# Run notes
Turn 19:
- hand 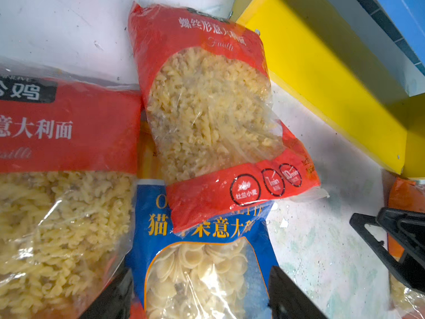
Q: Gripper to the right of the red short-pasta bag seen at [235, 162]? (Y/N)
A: N
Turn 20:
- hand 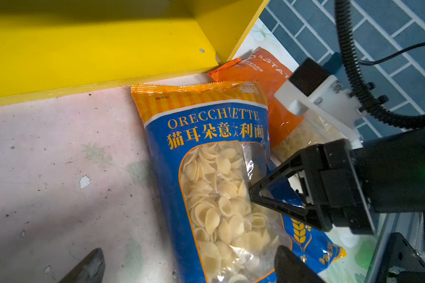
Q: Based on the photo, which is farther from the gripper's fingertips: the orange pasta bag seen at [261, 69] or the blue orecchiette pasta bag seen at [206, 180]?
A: the orange pasta bag
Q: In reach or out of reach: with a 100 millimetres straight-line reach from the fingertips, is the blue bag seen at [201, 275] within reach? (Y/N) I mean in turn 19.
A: Y
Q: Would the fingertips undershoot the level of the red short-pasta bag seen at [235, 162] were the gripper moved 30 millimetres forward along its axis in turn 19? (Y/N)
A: Y
